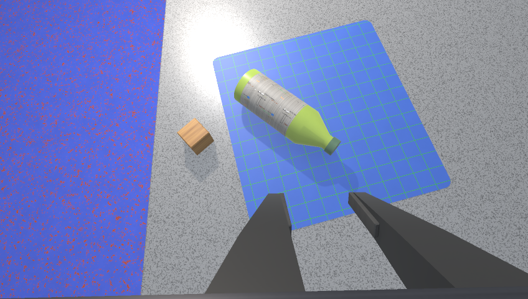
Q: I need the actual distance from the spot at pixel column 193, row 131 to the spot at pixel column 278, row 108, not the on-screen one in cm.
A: 15.3 centimeters
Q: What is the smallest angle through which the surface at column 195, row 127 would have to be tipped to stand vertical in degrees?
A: 90 degrees
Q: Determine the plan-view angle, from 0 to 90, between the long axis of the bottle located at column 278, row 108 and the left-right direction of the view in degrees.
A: 40 degrees
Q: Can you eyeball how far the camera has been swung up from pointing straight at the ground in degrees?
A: 20 degrees
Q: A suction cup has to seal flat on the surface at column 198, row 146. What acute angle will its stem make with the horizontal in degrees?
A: 1 degree
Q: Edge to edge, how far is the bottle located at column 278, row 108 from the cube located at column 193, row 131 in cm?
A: 7.8 centimeters
